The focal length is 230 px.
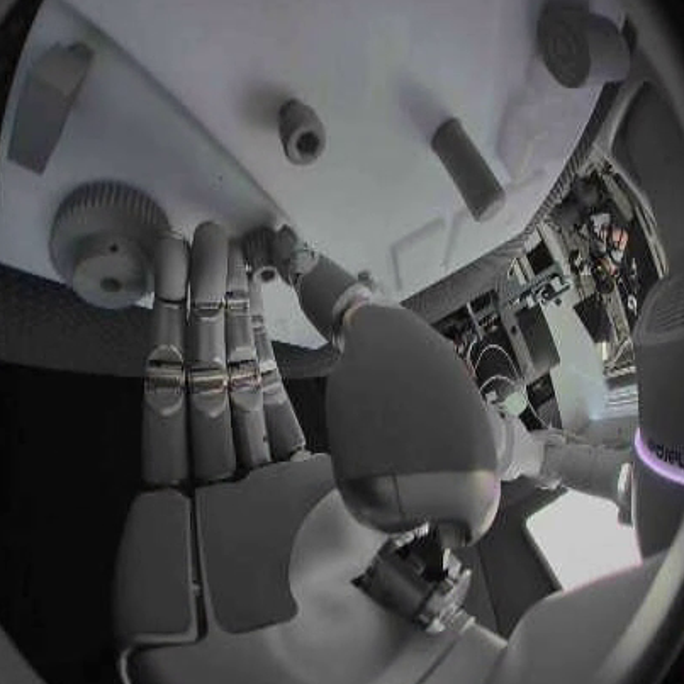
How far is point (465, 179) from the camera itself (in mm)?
76

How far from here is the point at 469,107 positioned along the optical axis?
75mm

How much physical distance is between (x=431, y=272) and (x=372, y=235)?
0.150m

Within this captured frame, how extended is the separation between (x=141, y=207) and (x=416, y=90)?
0.368ft

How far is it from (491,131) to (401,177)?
6.3 cm

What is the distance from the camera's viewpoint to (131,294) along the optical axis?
0.077m

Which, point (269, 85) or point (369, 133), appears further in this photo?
point (369, 133)

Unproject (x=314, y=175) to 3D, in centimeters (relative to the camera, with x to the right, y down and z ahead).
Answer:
(-1.0, -5.5, 8.3)

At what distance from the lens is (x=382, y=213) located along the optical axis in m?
0.131

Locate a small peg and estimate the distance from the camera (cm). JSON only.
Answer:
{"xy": [302, 131], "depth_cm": 5.0}

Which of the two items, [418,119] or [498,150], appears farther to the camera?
[498,150]

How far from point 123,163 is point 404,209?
151 millimetres

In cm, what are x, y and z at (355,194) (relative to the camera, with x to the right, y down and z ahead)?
(0.8, -5.8, 10.4)

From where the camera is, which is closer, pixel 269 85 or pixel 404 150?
pixel 269 85

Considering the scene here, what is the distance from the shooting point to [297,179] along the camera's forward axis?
0.265 feet

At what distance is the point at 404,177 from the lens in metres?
0.105

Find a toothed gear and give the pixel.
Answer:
(104, 240)

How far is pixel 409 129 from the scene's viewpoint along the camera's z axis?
0.078 m

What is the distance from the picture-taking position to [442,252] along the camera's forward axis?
0.227m
